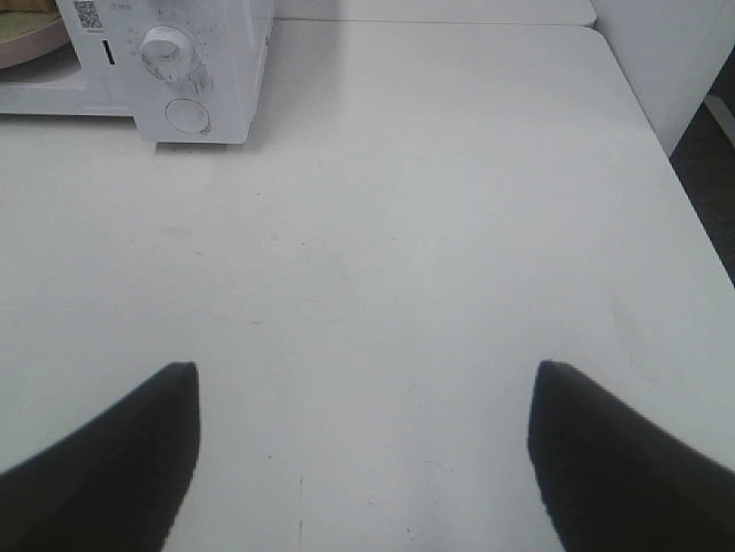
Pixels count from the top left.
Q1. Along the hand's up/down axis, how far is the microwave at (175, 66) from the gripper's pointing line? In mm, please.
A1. up 49mm

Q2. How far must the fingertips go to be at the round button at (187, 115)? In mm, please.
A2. about 422mm

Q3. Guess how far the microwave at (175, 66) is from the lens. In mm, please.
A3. about 431mm

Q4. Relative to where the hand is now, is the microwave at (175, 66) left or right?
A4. left

